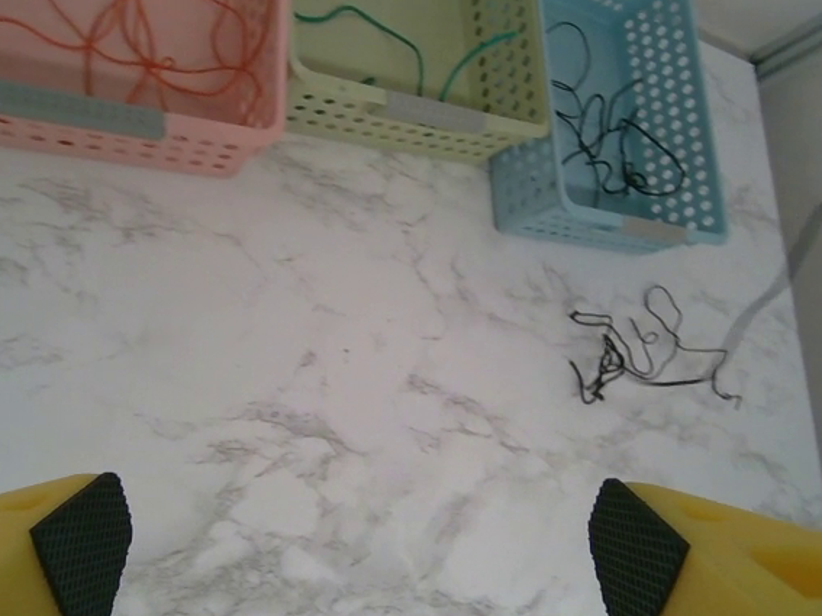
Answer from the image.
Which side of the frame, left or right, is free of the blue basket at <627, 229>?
left
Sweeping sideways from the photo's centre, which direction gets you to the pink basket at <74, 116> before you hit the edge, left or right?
left
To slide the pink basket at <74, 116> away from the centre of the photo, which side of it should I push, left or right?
right
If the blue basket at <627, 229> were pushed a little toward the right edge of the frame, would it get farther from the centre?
yes
